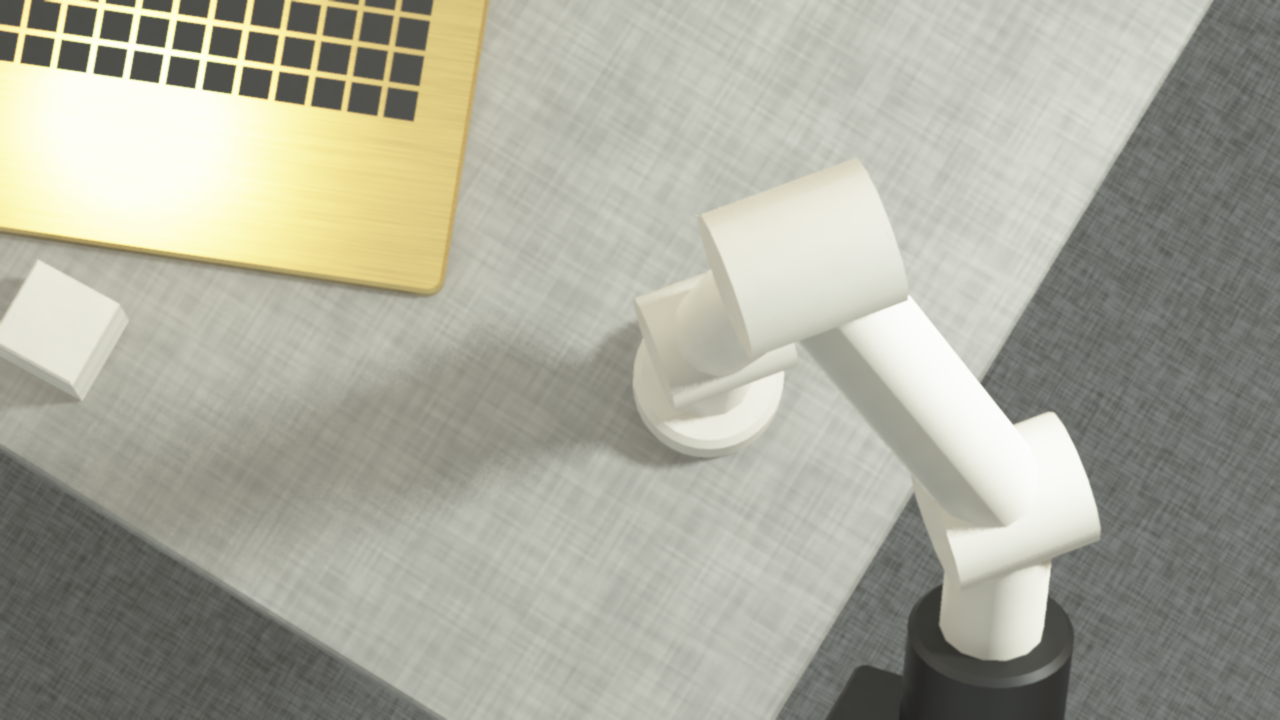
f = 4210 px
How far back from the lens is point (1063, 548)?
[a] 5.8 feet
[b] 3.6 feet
[a] 5.8 feet
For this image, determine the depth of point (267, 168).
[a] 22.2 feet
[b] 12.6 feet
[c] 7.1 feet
[c] 7.1 feet
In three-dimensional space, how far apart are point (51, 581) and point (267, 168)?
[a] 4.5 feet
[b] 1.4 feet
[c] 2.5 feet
[c] 2.5 feet
